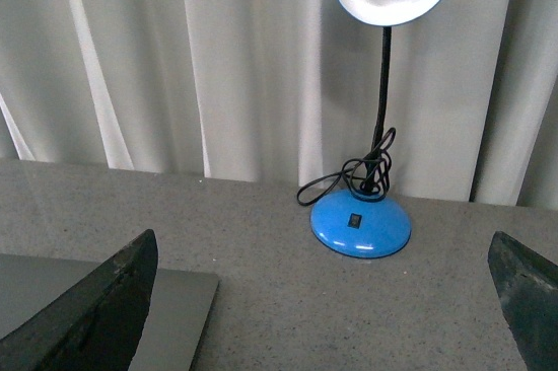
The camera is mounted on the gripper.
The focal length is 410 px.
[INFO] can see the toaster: No.
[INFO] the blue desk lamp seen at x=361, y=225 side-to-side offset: Right by 0.09 metres.
